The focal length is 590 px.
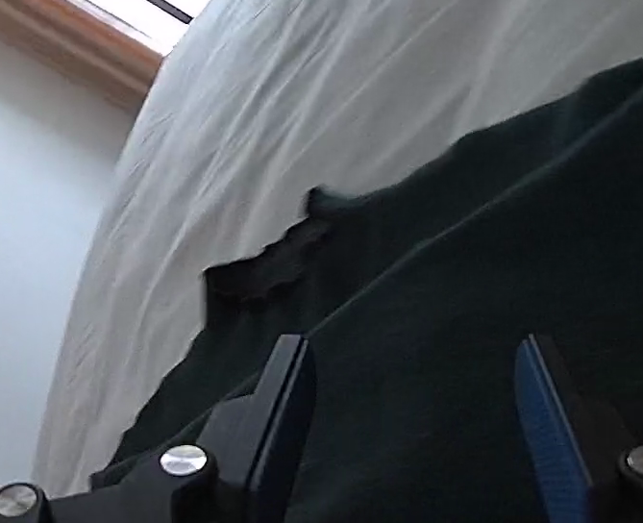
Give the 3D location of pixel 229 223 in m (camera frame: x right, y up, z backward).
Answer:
(-0.071, 0.028, -0.452)

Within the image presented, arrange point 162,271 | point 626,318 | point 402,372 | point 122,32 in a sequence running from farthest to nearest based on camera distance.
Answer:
1. point 122,32
2. point 162,271
3. point 402,372
4. point 626,318

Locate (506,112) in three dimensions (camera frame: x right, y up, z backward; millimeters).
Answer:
(76, 61, -233)

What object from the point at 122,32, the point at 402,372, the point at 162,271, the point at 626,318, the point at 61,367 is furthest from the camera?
the point at 122,32

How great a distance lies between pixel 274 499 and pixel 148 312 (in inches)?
19.02

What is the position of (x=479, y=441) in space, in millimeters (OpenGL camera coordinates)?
(42, -51, -156)

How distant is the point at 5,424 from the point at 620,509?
170.4 cm

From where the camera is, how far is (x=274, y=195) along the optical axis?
1.309ft

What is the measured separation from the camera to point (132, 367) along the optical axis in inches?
20.51

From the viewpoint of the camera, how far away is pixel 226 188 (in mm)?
497

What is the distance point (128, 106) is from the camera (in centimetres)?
247.1

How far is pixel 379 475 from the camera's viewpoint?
0.18 meters

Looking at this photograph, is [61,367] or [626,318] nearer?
[626,318]

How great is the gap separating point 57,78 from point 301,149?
7.649ft

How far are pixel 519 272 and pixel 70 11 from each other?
2538mm

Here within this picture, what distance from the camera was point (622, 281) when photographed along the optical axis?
140 millimetres

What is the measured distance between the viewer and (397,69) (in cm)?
33.0

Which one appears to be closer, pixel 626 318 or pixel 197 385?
pixel 626 318

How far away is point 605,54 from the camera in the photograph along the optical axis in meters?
0.20

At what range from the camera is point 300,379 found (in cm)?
11.0

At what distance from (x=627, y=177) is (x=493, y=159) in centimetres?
6.8

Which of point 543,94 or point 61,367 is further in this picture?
point 61,367

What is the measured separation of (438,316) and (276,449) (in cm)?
10.3
